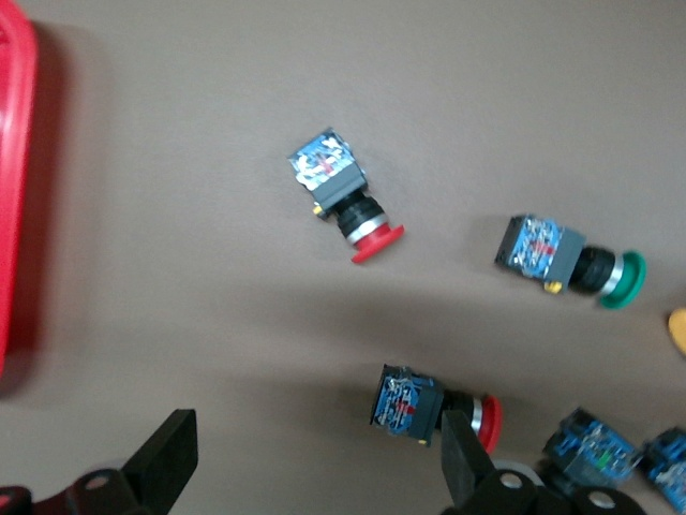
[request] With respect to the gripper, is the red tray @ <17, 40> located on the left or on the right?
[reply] My answer: left.
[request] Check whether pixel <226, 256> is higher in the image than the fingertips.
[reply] Yes.
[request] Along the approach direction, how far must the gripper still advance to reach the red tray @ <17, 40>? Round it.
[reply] Roughly 10 centimetres ahead of the tips.
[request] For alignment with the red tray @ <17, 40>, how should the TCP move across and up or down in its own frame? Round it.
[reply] You'd move 18 centimetres to the left and 19 centimetres up.
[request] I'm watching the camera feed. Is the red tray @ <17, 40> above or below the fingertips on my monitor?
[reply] In the frame, the red tray @ <17, 40> is above the fingertips.
